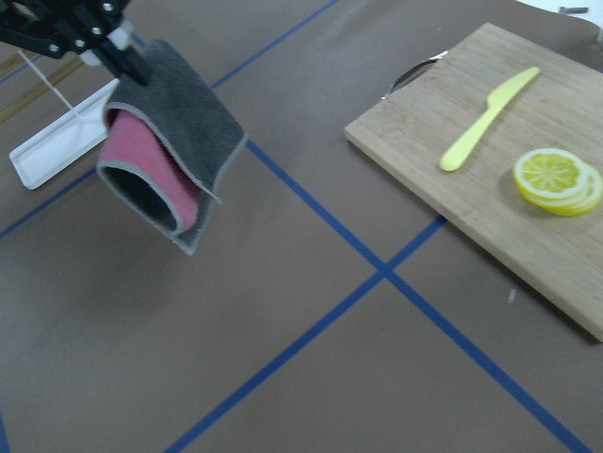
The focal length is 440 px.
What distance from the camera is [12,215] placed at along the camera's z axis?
612 millimetres

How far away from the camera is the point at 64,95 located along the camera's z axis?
0.750m

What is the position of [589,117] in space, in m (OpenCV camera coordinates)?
(0.290, -0.109, 0.439)

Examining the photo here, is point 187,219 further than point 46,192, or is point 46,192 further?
point 46,192

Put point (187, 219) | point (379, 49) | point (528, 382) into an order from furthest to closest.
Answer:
1. point (379, 49)
2. point (187, 219)
3. point (528, 382)

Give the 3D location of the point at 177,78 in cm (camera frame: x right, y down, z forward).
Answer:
(-11.6, -13.5, 40.3)

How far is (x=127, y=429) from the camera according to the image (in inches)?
15.86

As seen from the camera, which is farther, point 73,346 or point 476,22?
point 476,22

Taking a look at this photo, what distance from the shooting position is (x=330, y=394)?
1.230ft

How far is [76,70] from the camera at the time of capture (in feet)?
2.576

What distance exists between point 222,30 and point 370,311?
0.559m

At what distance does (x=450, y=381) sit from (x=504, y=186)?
0.632 ft

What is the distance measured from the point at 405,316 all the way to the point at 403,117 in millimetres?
235

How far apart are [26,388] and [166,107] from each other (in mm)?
330

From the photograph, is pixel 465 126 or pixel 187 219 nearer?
pixel 187 219

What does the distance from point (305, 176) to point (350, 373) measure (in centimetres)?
23.2

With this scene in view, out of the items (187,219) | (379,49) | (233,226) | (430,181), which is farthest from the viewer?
(379,49)

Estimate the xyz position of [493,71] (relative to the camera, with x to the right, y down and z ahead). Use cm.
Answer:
(22.2, -17.9, 50.7)

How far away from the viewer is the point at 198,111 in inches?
16.13

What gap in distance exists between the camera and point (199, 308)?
0.454m

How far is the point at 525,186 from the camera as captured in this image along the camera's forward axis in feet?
1.293

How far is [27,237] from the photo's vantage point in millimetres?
580

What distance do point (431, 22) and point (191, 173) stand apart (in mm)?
426
